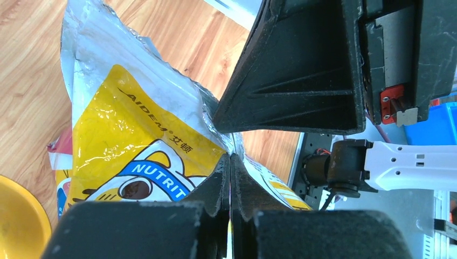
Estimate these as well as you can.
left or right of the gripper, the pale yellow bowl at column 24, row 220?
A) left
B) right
A)
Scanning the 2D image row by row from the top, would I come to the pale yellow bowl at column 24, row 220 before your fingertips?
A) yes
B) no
B)
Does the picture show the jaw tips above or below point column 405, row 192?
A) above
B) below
A)
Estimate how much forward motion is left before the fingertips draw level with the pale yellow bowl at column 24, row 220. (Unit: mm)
9 mm.
